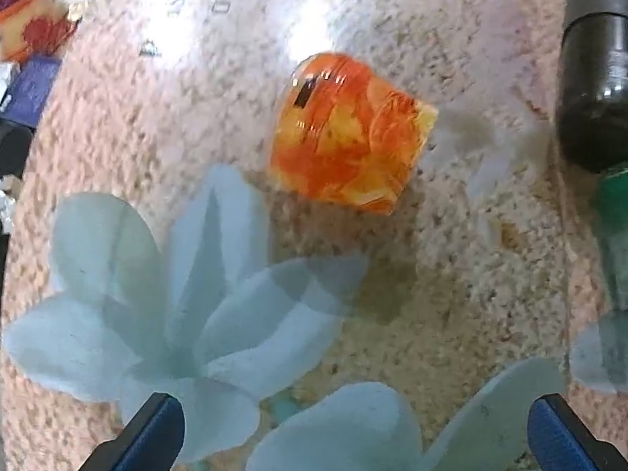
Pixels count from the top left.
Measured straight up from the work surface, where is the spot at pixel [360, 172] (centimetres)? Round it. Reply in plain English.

Its height is 5 centimeters.

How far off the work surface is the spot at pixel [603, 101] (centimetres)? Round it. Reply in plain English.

It's 6 centimeters up.

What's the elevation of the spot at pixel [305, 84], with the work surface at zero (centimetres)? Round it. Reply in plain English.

Its height is 6 centimeters.

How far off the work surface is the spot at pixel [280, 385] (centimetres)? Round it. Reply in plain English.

It's 0 centimeters up.

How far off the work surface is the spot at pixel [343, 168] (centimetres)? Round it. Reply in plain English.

Its height is 5 centimeters.

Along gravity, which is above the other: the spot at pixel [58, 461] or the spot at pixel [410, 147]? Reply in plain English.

It's the spot at pixel [410, 147].

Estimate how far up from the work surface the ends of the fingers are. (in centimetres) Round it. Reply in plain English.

The tips are 6 centimeters up.

